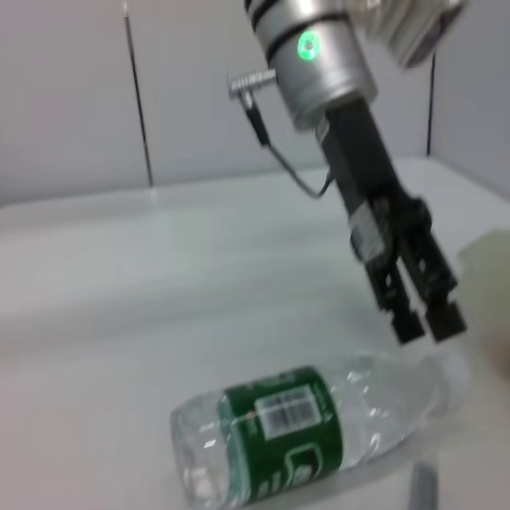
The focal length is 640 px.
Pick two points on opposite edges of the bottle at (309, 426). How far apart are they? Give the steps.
True size: about 17.5 cm
Edges: (177, 462), (468, 384)
Size in pixels = sqrt((468 - 177)^2 + (462 - 384)^2) = 301 px
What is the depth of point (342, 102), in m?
0.400
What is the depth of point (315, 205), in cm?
78.5
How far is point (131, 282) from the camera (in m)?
0.612
